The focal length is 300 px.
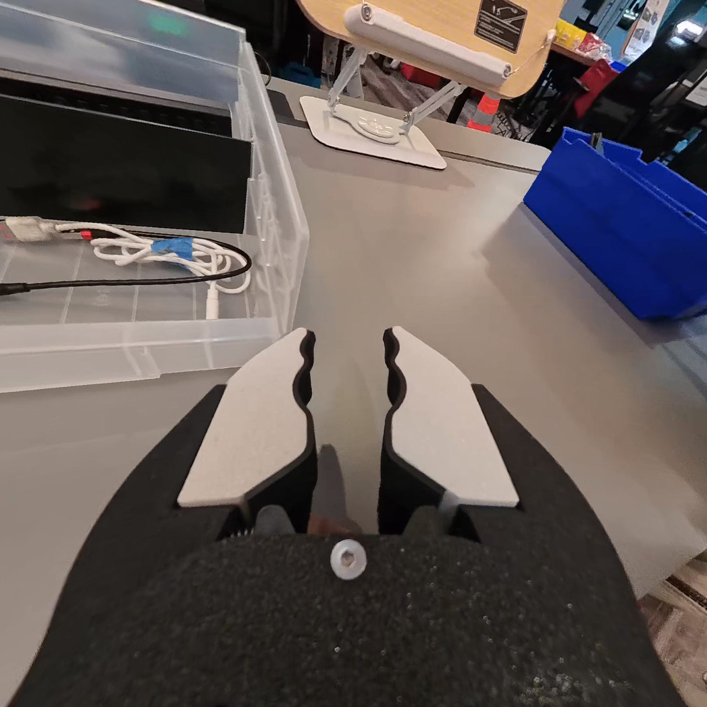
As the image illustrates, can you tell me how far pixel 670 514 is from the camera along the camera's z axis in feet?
0.729

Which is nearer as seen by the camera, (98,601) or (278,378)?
(98,601)

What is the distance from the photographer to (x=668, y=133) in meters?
2.330

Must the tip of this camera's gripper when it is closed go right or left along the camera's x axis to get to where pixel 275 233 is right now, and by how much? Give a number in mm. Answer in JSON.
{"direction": "left", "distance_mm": 41}

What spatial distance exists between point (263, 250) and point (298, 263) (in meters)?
0.076

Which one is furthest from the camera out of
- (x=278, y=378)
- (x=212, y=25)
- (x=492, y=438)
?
(x=212, y=25)

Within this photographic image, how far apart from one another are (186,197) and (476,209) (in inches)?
15.11

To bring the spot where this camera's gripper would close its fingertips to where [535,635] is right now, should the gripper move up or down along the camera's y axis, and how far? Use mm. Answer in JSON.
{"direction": "down", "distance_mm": 49}

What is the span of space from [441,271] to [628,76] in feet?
9.800

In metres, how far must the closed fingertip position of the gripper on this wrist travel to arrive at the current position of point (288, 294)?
0.036

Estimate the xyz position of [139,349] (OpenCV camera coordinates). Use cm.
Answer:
(-9.7, -0.2, 13.4)

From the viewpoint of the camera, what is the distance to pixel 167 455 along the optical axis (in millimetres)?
71

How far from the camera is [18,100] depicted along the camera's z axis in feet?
0.512

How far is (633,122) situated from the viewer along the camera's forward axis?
2.256m

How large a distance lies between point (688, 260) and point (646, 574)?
33.6 centimetres

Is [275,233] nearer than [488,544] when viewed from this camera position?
No

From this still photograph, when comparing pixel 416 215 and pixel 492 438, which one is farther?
pixel 416 215

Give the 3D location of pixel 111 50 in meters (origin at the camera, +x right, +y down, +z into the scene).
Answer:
(-0.197, -0.247, 0.242)

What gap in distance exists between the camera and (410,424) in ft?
0.260

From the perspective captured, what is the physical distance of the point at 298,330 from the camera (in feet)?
0.393

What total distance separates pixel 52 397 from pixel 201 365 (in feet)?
0.250

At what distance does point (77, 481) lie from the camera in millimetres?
138

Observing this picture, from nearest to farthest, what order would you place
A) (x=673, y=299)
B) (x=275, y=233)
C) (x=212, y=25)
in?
(x=275, y=233), (x=212, y=25), (x=673, y=299)

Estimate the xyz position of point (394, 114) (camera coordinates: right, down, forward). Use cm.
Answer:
(7.9, -46.4, 57.5)

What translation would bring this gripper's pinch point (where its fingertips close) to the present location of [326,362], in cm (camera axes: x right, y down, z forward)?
(-1.8, 1.7, 7.0)

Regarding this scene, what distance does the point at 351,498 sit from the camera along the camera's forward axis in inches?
6.56

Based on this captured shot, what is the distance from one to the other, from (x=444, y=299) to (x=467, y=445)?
24.0 cm
